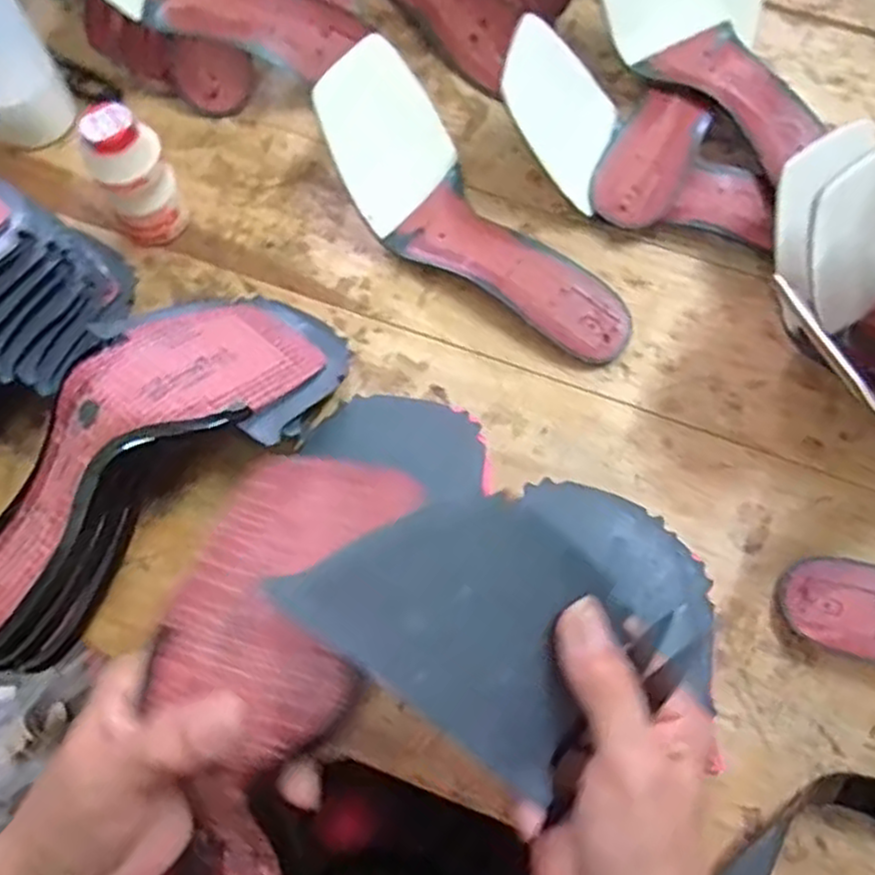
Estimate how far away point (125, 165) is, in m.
0.429
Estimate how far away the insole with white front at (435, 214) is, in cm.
46.1
